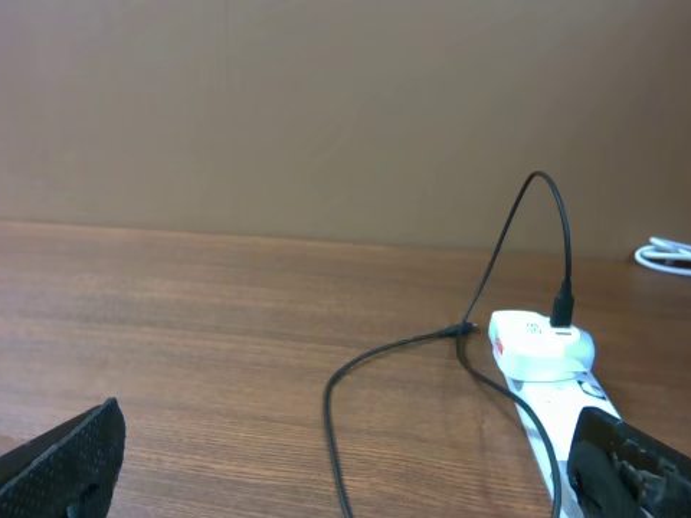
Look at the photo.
How far away does pixel (457, 35) sit from the point where this was shot? Use metres. Return JSON.
Answer: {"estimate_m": 0.513}
How much more distant than pixel (363, 104) is pixel (150, 193)? Use metres. Return JSON.
Answer: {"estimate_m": 0.085}
I need to know: is pixel (256, 374) nearer the camera than pixel (150, 49) is? Return JSON.
Answer: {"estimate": true}
what is distance of pixel (655, 428) to the camera
Use metres. Return JSON.
Answer: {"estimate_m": 0.341}
